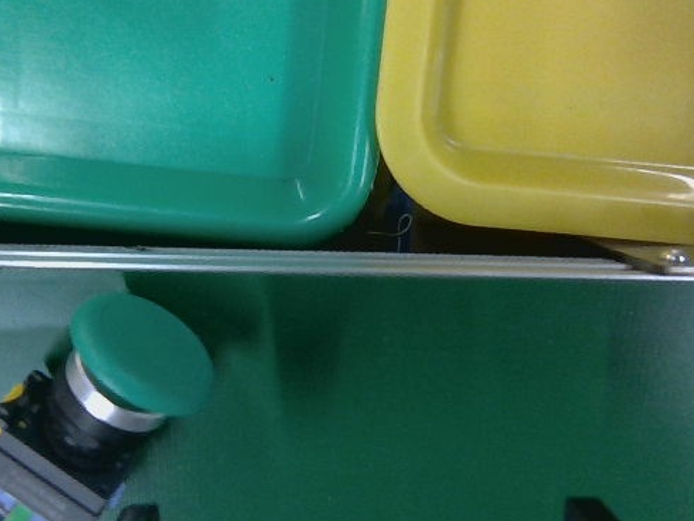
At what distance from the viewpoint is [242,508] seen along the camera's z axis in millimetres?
195

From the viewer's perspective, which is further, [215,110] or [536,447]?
[215,110]

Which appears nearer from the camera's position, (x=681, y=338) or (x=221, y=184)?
(x=681, y=338)

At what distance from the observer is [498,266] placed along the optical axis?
18.7 centimetres

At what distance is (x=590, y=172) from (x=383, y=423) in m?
0.118

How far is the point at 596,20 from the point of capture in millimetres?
239

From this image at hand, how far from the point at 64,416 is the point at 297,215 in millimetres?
98

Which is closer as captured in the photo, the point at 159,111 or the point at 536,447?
the point at 536,447

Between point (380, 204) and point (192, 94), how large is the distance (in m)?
0.078

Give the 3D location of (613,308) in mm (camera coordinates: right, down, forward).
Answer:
(74, 13, 189)

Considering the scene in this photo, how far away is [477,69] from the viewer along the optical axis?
0.238m

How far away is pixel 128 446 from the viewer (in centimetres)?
16.8

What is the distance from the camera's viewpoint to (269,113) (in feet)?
0.778

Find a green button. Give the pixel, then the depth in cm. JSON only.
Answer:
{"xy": [94, 422], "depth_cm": 15.9}

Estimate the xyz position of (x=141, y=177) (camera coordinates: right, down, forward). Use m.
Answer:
(-0.073, -0.029, 0.231)

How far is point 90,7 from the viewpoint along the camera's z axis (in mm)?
226

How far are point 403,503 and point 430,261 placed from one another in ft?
0.240

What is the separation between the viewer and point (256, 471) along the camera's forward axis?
193 millimetres
